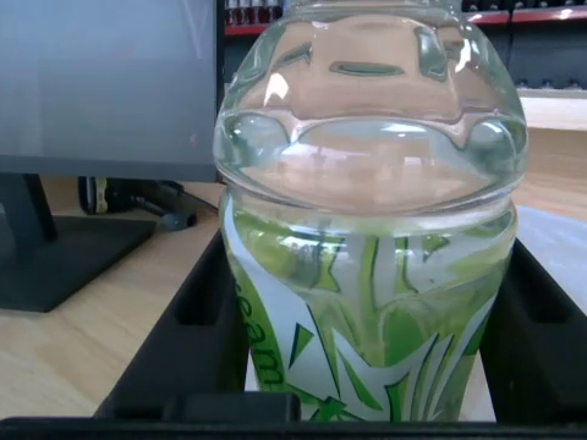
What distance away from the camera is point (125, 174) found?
1.158ft

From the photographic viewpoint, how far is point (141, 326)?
0.35 meters

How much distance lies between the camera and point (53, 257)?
461 mm

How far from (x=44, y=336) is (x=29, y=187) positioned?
0.18 metres

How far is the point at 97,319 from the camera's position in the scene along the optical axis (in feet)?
1.21

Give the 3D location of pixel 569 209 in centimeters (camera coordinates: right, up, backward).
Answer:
(23.2, 0.9, -31.3)

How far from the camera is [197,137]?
332mm

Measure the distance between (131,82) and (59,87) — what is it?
0.07m

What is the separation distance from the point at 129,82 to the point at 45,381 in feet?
0.78

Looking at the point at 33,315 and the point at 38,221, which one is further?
the point at 38,221

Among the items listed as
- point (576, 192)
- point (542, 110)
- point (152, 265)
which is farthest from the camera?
point (152, 265)

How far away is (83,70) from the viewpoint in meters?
0.35

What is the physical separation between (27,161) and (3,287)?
12.9 centimetres

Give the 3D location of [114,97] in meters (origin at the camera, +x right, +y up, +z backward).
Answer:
(-0.148, 0.103, -0.347)

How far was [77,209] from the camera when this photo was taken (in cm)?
59.0

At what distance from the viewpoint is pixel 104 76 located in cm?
34.7

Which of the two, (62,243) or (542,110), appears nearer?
(542,110)

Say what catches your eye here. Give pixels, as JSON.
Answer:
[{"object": "bottle", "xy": [367, 245]}]
